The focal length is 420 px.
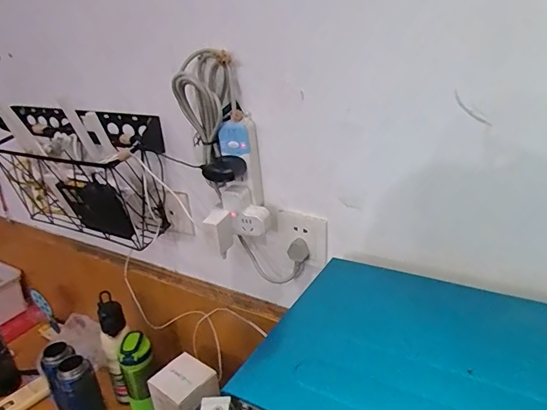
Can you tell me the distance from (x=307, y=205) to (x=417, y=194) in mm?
169

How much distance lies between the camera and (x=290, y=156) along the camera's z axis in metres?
0.647

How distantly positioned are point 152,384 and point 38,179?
47.2 cm

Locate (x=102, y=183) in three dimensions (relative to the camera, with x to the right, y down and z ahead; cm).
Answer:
(-29.9, -3.8, 74.1)

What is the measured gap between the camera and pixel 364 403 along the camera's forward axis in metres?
0.384

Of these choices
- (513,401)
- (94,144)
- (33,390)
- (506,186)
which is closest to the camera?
(513,401)

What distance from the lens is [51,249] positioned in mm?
1168

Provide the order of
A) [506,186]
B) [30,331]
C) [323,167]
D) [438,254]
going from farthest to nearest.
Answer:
[30,331] > [323,167] > [438,254] > [506,186]

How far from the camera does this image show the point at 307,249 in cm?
67.1

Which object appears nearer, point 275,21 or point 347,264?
point 347,264

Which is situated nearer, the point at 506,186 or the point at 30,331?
the point at 506,186

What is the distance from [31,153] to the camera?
0.770 meters

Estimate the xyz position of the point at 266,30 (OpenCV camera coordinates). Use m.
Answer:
(-0.012, -0.277, 0.674)

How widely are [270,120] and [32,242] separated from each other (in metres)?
0.910

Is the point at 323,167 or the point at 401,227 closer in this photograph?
the point at 401,227

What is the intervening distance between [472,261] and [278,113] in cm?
33.8

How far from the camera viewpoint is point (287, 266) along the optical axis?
2.301 ft

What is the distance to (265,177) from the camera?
2.188 ft

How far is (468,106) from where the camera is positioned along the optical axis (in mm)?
485

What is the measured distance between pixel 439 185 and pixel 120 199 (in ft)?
1.734

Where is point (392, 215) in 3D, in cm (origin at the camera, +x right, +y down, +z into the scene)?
(16.2, 1.4, 57.8)

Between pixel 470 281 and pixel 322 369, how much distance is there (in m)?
0.244

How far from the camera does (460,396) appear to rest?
37.8cm
